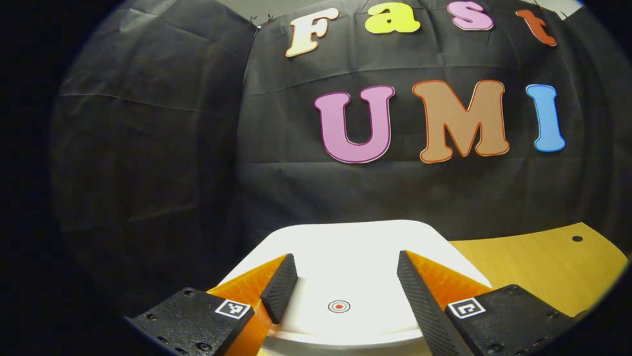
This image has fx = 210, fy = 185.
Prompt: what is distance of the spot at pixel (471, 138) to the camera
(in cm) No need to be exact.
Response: I'd estimate 49 cm.

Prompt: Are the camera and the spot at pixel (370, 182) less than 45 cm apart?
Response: No

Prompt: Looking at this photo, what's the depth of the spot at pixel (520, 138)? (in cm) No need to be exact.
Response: 40 cm or so.

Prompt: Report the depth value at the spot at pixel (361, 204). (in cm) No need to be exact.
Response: The depth is 72 cm.

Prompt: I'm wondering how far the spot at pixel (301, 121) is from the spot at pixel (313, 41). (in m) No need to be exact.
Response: The distance is about 0.43 m.

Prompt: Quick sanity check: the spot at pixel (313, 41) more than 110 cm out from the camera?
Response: No

